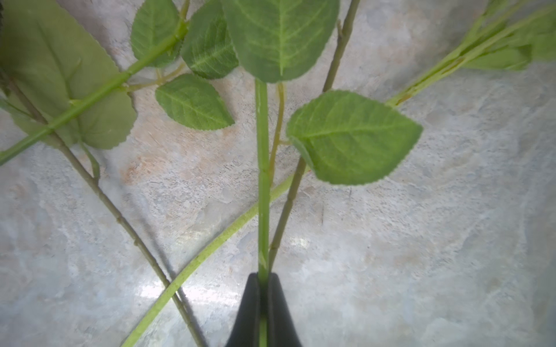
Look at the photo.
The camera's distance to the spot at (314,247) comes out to 15.3 cm.
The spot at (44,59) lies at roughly 12.1 cm from the camera.
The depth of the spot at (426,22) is 14.5 cm.
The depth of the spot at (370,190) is 15.2 cm.
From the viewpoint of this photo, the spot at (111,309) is 14.9 cm away.
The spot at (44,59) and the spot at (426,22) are 26.3 cm apart.
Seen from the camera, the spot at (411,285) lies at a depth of 15.8 cm.
